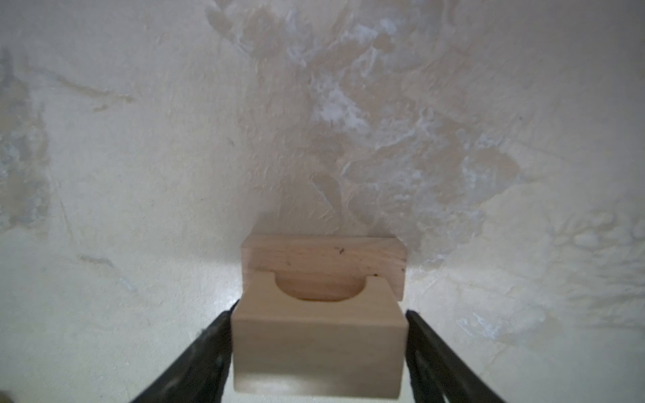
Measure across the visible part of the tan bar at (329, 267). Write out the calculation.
Real size ≈ 7.4 cm
Endpoints: (242, 265), (405, 270)
Size in the image = √((405 - 242)² + (270 - 265)²) = 163 px
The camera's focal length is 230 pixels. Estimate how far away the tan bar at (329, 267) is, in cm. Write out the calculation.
Depth = focal length · real size / size in the image = 230 · 7.4 / 163 = 10.4 cm
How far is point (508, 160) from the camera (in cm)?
10.8
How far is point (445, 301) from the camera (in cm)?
12.2
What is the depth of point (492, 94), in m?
0.103
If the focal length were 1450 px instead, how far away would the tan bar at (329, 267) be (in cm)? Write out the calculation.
Depth = focal length · real size / size in the image = 1450 · 7.4 / 163 = 65.8 cm
